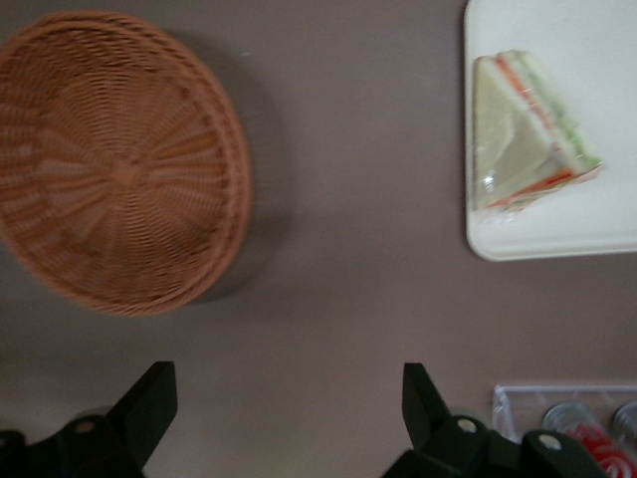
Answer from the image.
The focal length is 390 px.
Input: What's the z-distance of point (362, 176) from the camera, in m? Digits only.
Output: 0.40
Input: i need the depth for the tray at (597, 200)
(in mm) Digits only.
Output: 385
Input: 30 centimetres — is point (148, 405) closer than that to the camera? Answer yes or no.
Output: Yes
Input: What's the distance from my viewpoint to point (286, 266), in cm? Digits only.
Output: 44
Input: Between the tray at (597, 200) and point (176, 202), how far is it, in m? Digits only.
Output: 0.44
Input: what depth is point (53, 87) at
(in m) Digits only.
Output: 0.39
